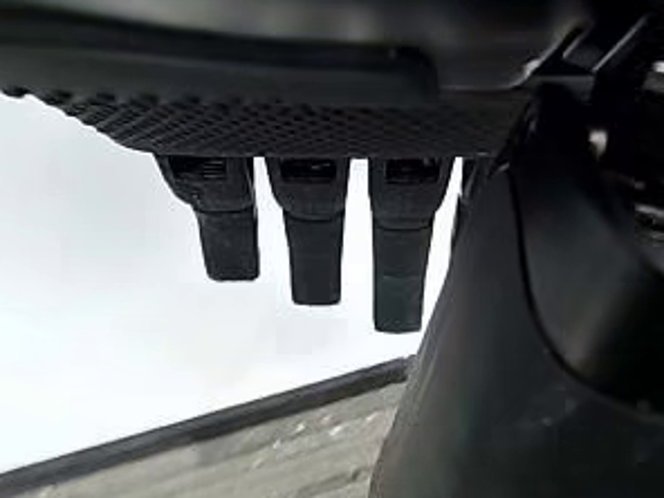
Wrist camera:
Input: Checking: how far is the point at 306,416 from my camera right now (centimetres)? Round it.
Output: 63
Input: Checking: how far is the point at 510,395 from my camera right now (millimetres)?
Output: 63
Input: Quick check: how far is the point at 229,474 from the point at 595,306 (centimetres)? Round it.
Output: 62
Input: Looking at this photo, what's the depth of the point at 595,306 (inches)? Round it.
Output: 2
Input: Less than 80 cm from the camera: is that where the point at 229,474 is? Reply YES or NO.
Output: YES
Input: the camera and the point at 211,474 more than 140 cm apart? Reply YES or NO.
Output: NO
